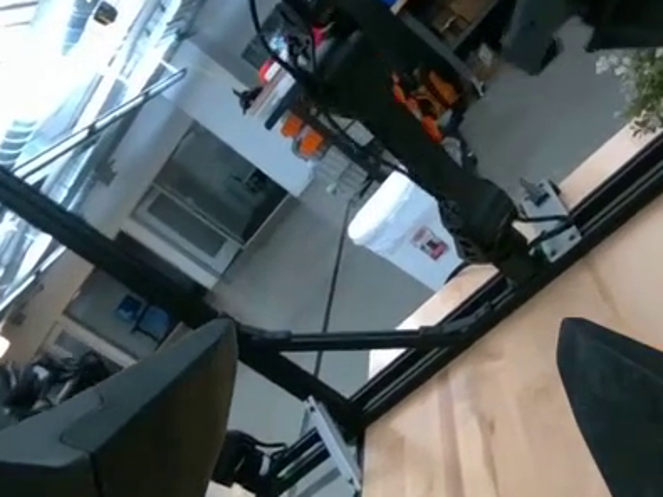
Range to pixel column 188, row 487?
0.08 m
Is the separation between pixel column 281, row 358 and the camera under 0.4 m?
no
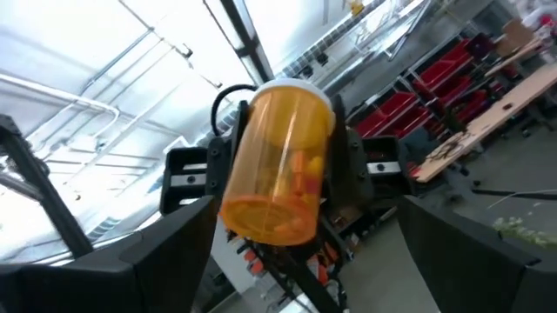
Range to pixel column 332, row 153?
0.16 m
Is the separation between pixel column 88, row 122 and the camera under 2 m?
no
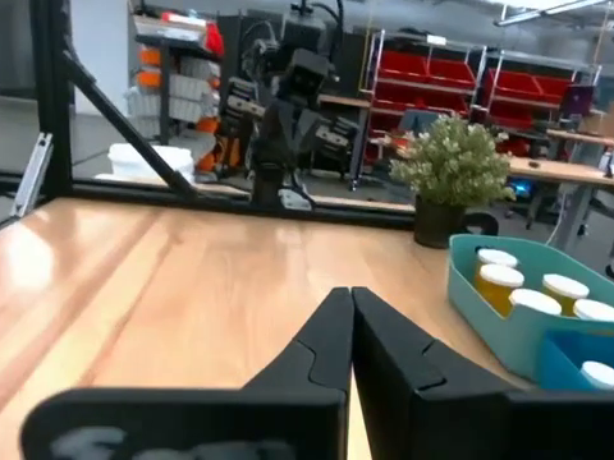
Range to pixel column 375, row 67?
4.58 m
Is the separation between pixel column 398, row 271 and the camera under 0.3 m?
no
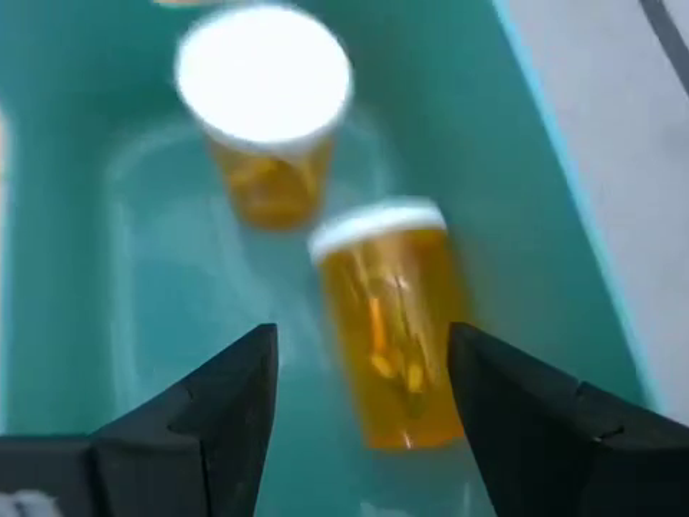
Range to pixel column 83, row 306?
0.15 m
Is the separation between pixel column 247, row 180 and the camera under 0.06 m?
no
